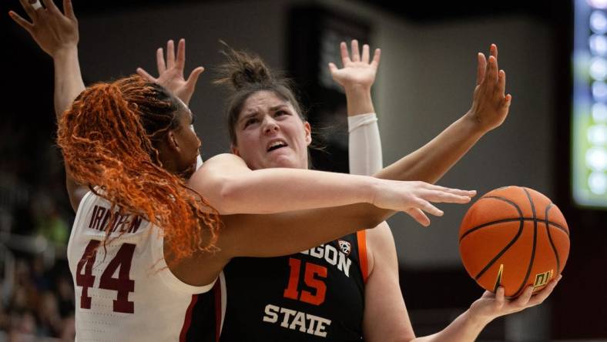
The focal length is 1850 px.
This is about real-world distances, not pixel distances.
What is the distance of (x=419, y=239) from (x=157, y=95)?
74.5 feet

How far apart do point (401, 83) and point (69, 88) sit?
21558 millimetres

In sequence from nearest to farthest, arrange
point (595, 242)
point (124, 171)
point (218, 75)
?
point (124, 171) < point (218, 75) < point (595, 242)

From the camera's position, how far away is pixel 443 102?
27.9m

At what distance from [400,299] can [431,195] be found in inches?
70.7

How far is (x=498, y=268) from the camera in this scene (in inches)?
213

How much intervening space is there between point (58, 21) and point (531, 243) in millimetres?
2472

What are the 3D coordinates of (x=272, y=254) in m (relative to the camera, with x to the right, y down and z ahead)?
(-0.09, 0.25, 5.50)

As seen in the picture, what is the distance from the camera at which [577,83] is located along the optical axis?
2105 cm

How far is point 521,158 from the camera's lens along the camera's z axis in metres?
26.6

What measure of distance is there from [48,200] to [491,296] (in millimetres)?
18555

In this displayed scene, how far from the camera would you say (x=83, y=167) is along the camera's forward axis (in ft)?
16.6

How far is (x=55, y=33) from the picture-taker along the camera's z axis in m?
7.16

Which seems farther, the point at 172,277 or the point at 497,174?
the point at 497,174

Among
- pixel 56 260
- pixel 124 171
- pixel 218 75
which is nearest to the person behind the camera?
pixel 124 171

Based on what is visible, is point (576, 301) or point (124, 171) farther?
point (576, 301)

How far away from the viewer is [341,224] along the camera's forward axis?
5.33 m

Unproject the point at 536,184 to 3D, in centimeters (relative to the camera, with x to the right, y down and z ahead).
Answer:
(332, 19, 2639)

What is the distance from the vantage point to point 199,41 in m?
25.5

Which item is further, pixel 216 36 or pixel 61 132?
pixel 216 36

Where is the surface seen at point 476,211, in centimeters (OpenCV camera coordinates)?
(53, 12, 565)

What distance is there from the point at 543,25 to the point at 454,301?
419cm

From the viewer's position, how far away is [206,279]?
18.4ft
